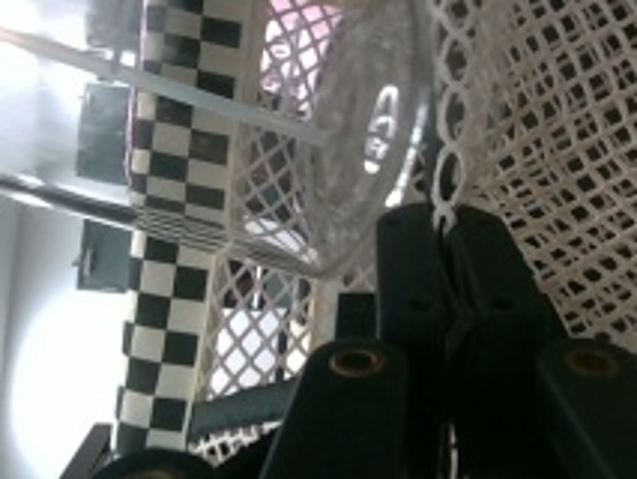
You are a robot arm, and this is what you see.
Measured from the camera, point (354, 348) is 75 millimeters away.
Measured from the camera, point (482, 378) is 77 millimeters away.
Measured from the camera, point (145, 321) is 166 millimeters away.
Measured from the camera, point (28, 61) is 104 millimeters away.
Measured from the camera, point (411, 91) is 130 millimeters away.
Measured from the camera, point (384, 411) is 65 millimeters away.
